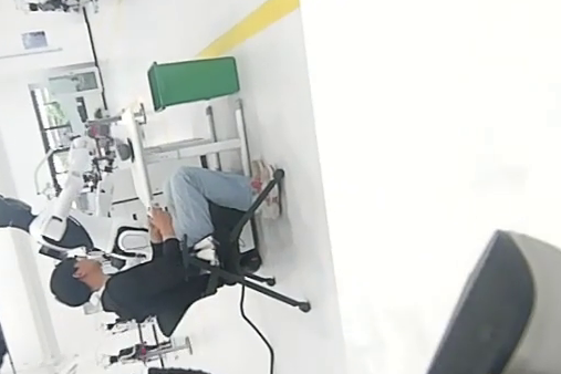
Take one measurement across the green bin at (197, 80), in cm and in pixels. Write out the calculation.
Real size ≈ 47.0 cm
Opposite edges: (150, 87), (236, 75)
Size in pixels = √((236 - 150)² + (87 - 75)²) = 87 px
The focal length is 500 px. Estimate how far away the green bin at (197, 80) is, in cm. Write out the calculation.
Distance = focal length · real size / size in pixels = 500 · 47.0 / 87 = 270.1 cm
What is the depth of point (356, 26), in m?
0.375
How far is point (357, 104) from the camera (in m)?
0.395
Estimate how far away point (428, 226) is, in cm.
34.1
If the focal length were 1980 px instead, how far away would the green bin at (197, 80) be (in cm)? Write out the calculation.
Distance = focal length · real size / size in pixels = 1980 · 47.0 / 87 = 1069.7 cm
